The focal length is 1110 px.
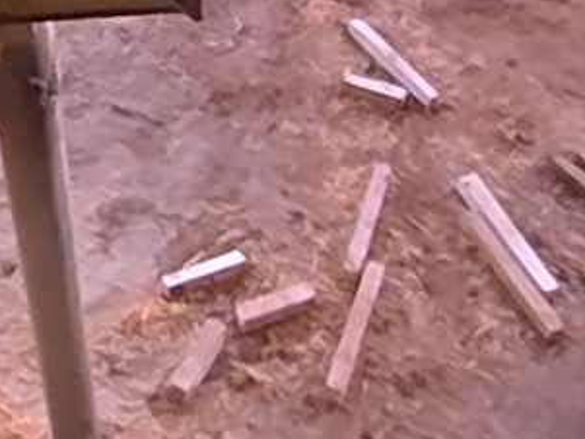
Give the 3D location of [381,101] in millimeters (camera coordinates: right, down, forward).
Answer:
(121, -160, 1517)

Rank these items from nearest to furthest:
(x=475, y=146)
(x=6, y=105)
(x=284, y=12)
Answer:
(x=6, y=105), (x=475, y=146), (x=284, y=12)

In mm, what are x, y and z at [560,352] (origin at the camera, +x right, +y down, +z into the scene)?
(293, 145, 1268)

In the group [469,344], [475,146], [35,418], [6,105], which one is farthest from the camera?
[475,146]

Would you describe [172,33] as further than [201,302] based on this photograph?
Yes

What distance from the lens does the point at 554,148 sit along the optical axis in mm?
1479

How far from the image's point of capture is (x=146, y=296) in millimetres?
1270

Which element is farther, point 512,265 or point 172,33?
point 172,33

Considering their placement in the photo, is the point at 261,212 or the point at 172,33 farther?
the point at 172,33

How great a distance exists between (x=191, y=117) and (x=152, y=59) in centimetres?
12.5

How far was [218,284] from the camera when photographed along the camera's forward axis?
50.71 inches

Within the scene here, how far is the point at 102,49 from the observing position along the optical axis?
155.9 centimetres

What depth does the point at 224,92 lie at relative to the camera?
4.976 feet

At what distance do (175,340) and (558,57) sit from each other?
2.367ft

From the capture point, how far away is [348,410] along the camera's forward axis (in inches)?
47.23

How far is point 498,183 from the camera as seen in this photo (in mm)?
1437

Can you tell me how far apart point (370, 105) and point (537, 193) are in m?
0.25

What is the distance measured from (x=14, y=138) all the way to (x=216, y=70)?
2.596 feet

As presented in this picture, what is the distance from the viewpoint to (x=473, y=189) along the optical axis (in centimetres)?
142.3

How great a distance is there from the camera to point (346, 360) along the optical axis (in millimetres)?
1222

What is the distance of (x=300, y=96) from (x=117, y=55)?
26.6 cm

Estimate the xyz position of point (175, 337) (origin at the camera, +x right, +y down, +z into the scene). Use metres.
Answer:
(-0.130, 0.131, 1.241)

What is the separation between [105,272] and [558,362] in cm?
51.5
